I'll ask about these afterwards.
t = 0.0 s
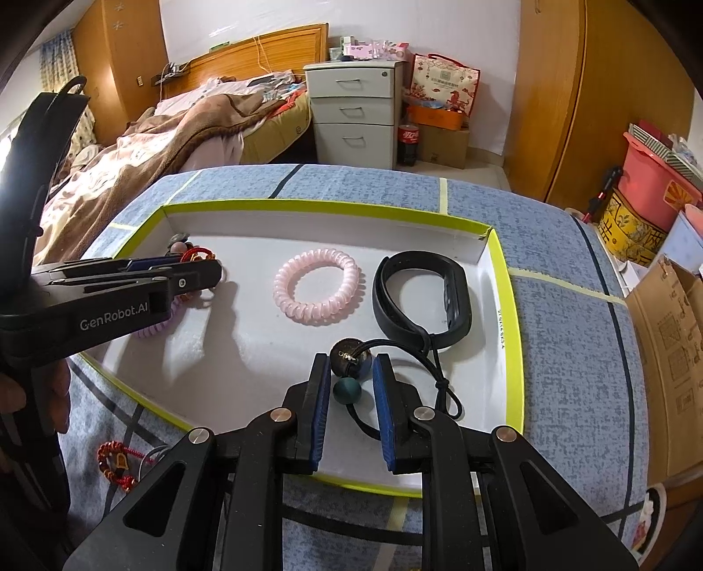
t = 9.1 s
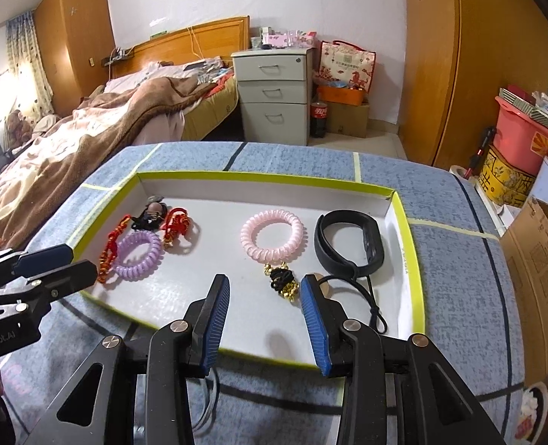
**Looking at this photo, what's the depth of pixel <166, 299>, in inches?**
6.2

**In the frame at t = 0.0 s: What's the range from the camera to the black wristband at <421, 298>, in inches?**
6.1

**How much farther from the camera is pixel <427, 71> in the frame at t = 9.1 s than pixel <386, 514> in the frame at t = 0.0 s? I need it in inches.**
25.1

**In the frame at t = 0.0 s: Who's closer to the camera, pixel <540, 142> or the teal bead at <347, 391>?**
teal bead at <347, 391>

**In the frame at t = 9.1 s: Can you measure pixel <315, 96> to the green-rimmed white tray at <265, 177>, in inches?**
51.6

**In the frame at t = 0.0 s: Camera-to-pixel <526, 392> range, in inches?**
4.5

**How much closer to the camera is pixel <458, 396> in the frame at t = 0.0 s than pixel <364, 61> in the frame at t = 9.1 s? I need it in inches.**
37.6

